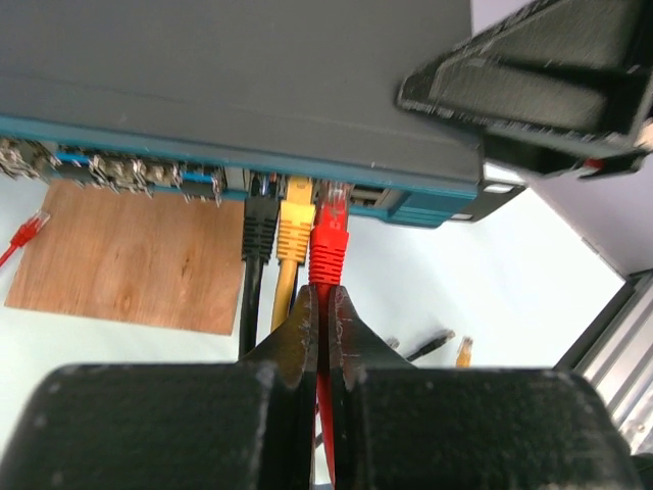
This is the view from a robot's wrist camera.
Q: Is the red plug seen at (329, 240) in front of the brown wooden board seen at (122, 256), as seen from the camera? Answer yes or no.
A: yes
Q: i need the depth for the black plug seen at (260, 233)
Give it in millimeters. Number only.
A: 149
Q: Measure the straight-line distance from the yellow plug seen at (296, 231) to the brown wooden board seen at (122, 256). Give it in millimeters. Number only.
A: 332
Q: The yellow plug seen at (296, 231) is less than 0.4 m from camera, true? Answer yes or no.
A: yes
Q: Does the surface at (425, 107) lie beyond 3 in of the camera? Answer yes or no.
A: yes
